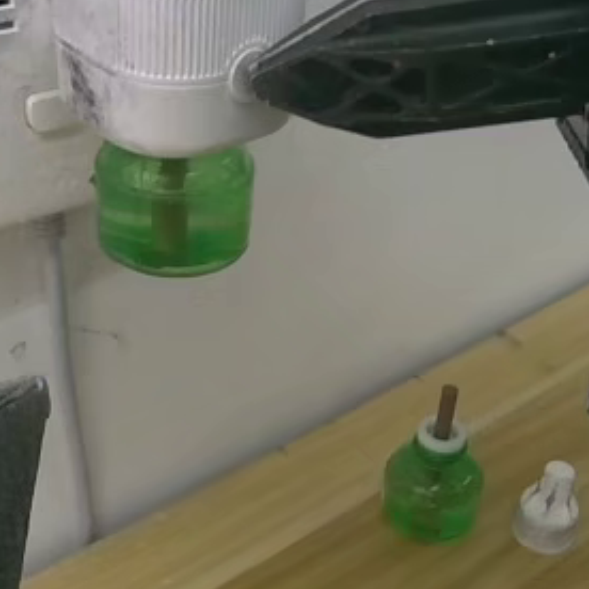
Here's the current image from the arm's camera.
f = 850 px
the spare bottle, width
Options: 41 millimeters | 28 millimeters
41 millimeters
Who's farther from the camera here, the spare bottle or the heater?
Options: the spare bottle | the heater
the spare bottle
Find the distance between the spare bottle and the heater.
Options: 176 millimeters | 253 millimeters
253 millimeters
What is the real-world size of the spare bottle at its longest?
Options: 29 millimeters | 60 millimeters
60 millimeters
